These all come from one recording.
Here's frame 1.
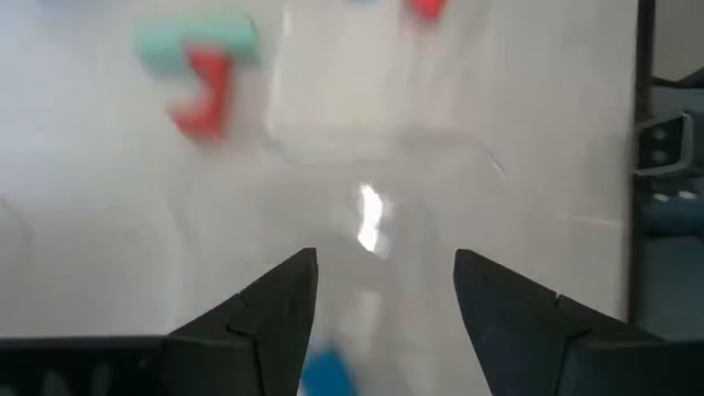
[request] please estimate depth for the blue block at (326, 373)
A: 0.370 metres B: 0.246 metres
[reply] B
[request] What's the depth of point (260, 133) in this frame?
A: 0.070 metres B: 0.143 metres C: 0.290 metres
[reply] C
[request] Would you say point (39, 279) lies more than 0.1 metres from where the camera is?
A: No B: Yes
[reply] B
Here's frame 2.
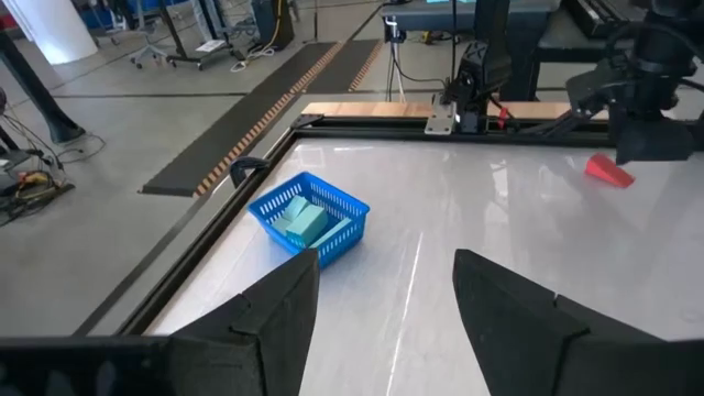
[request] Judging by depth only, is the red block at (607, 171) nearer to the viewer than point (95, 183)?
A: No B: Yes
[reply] B
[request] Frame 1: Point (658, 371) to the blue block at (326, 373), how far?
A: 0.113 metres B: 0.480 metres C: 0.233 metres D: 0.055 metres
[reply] C
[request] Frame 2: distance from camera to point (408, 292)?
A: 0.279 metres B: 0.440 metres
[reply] B
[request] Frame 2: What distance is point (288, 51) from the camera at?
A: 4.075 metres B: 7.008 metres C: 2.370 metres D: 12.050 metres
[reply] A
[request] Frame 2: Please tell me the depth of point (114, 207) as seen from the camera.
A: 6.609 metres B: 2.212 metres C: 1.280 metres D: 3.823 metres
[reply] B
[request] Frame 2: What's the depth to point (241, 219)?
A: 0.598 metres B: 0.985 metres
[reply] A
